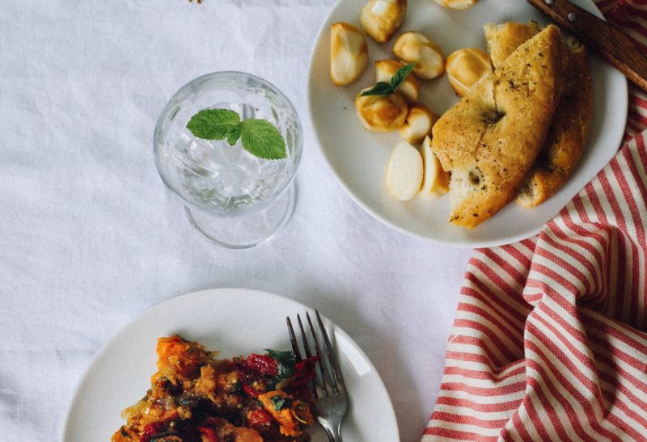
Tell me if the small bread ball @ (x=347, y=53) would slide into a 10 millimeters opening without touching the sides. No.
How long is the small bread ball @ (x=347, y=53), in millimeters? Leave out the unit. 39
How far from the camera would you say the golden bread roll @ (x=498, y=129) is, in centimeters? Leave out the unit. 59.8
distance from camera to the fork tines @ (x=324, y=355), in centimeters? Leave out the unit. 61.8
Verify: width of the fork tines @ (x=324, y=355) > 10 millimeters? Yes.
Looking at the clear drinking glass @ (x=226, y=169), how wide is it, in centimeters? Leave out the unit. 9.3
